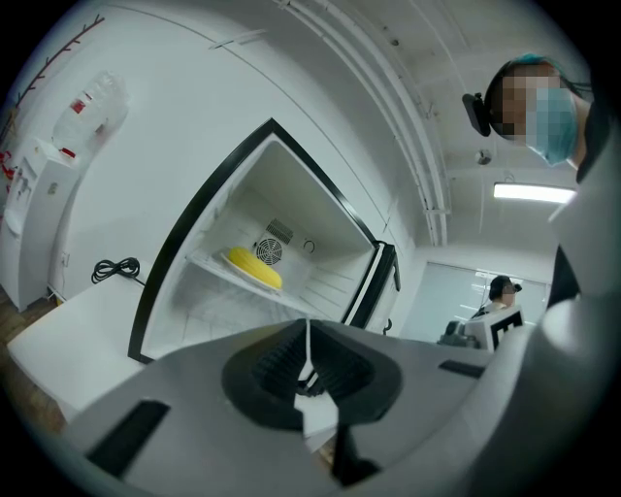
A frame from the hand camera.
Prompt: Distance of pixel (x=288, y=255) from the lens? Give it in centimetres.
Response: 46.7

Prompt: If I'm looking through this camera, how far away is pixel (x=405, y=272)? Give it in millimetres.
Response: 2195

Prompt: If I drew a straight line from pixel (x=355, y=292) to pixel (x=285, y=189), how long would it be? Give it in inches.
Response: 12.2

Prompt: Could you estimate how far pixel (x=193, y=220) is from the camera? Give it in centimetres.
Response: 15.4

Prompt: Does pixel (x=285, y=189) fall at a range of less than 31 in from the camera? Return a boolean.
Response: true

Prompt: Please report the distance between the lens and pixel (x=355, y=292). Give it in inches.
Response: 14.2

